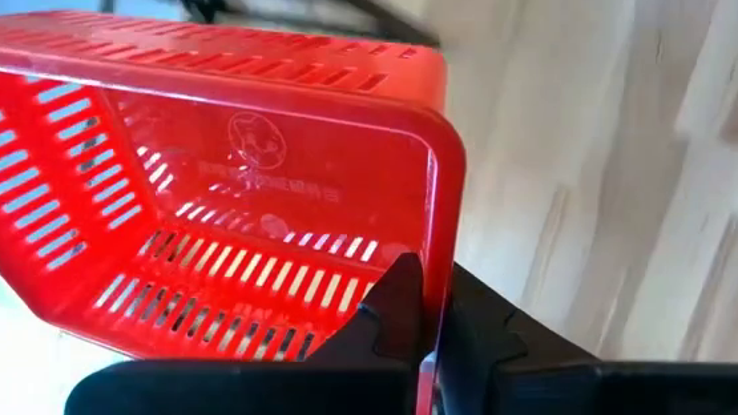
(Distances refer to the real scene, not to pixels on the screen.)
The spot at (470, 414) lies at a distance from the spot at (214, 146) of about 5.0 in.
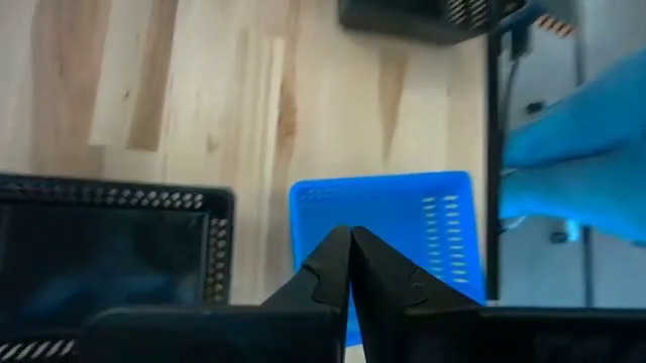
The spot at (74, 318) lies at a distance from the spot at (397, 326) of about 9.8 in.
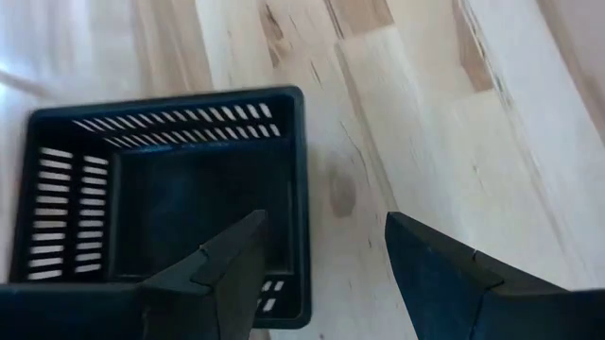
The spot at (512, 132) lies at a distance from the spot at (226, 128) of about 7.0 in.
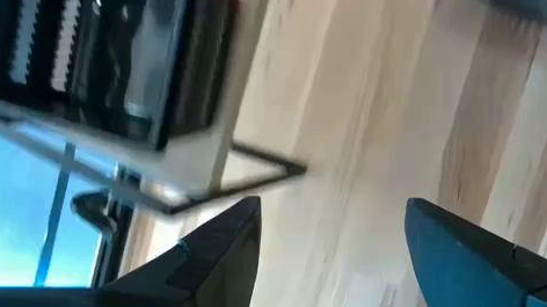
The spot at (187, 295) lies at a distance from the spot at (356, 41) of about 12.9 in.
